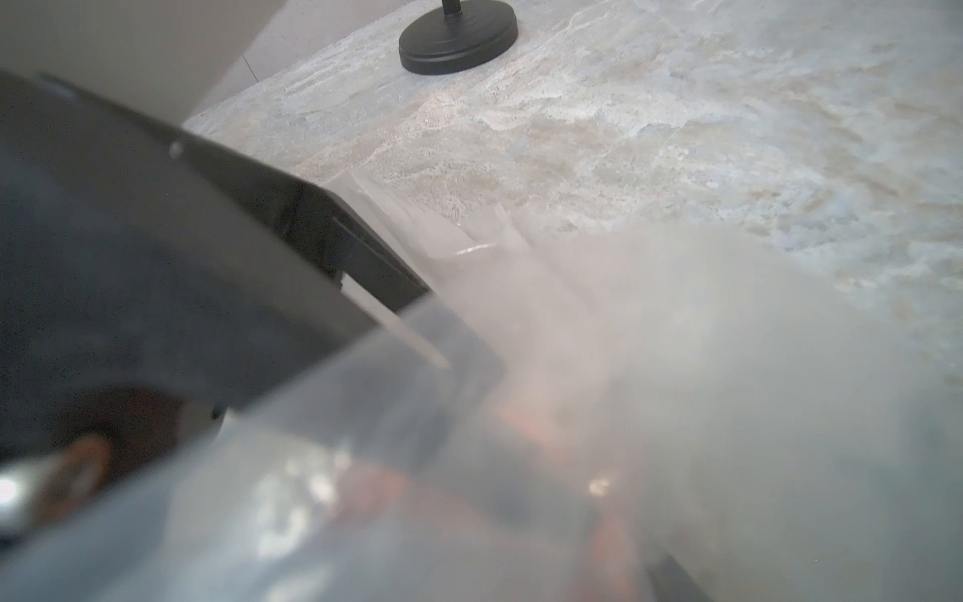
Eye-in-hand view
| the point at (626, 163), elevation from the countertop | 0 millimetres |
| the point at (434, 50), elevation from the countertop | 17 millimetres |
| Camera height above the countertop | 134 millimetres |
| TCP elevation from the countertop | 28 millimetres |
